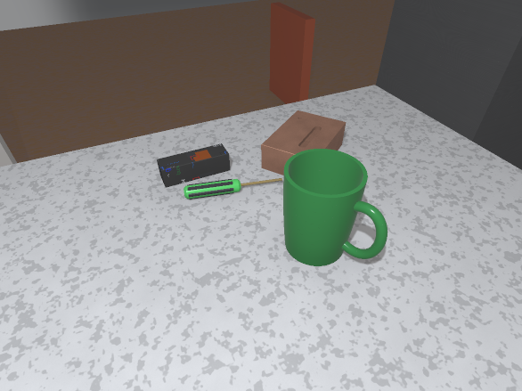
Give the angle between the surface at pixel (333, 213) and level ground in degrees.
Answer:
89 degrees
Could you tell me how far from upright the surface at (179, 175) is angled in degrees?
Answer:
0 degrees
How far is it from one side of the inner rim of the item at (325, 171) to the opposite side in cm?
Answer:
6.9 cm
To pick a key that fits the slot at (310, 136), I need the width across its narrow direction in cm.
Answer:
1.1 cm
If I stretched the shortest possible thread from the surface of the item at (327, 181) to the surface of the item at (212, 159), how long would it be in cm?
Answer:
13.6 cm
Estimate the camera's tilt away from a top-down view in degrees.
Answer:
50 degrees
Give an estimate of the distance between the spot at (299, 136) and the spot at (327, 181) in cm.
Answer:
13.5 cm
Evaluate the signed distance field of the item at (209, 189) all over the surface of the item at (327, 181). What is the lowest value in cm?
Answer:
7.4 cm
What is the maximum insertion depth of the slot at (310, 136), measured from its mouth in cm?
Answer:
0.5 cm
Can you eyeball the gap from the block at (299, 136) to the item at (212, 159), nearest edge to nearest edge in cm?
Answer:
4.4 cm
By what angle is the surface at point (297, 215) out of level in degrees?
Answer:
88 degrees
